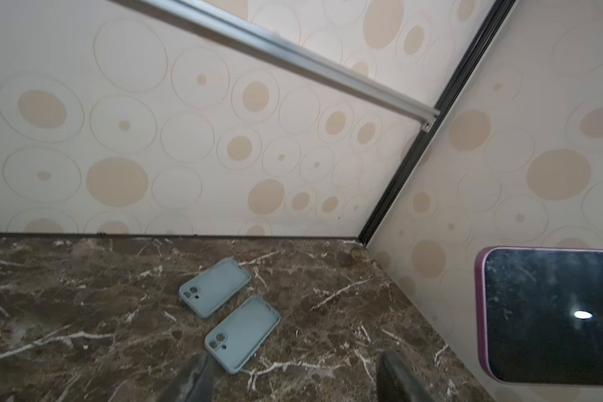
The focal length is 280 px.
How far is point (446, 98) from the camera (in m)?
0.798
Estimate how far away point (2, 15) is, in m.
0.372
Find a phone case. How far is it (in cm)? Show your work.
Pixel: (233, 341)
Edges: (216, 359), (270, 306)
Size in pixels = √((270 − 216)² + (359 − 306)²) = 76 px
True size ≈ 14.3 cm
Depth = focal length × true size / size in pixels = 280 × 14.3 / 76 = 52.7 cm
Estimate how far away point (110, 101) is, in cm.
48.0
